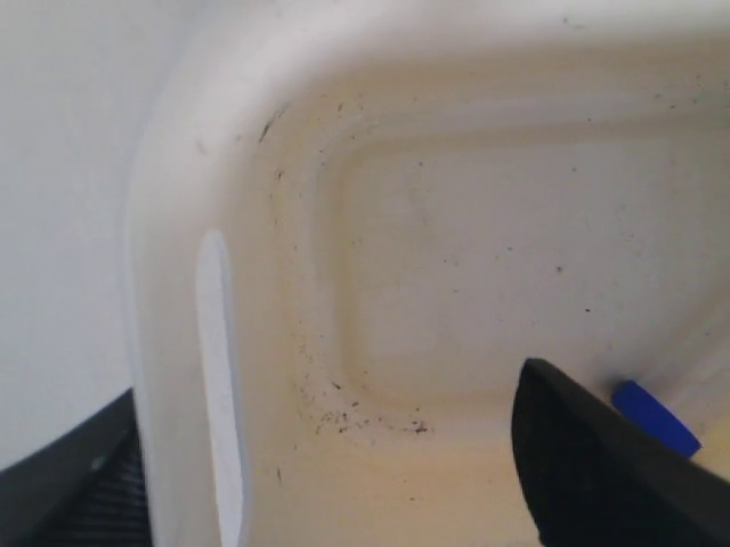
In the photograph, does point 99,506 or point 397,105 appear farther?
point 397,105

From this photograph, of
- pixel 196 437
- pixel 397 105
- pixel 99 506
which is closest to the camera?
pixel 99 506

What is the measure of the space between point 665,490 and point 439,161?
0.170 m

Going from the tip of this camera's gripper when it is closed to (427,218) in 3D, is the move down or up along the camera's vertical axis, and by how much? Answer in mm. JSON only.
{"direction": "up", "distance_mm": 45}

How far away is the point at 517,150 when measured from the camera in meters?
0.228

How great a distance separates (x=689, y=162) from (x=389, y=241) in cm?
12.4

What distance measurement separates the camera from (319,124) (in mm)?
226

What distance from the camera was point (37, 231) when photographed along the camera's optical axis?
239mm

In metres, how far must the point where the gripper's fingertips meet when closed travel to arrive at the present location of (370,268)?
0.115

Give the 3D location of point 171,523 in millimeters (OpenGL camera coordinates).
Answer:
(-35, -50, -103)

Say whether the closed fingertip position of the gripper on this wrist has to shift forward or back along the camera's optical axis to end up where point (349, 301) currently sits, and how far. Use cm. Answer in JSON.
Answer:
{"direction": "forward", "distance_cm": 11.4}

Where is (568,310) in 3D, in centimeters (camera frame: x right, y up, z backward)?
(8.5, -2.5, -23.5)

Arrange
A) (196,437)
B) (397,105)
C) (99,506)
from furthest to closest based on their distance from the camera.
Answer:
1. (397,105)
2. (196,437)
3. (99,506)

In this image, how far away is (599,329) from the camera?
23.6 cm

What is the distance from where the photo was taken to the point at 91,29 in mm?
230

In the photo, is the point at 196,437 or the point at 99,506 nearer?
the point at 99,506

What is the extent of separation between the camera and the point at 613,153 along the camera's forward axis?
0.748ft

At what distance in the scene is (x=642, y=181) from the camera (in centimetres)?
22.9

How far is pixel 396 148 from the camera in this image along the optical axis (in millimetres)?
227

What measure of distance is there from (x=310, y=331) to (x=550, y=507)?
14.5cm

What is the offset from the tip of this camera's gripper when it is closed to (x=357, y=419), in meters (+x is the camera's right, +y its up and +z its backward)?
(-0.002, -0.040, -0.120)

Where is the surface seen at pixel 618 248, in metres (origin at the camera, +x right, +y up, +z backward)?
(0.105, 0.001, -0.232)

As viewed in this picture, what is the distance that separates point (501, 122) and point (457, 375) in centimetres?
10.6

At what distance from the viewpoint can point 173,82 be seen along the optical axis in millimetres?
230

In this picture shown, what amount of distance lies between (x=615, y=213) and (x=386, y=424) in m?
0.129

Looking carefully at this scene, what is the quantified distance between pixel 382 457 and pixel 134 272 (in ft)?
0.428

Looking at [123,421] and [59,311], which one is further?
[59,311]
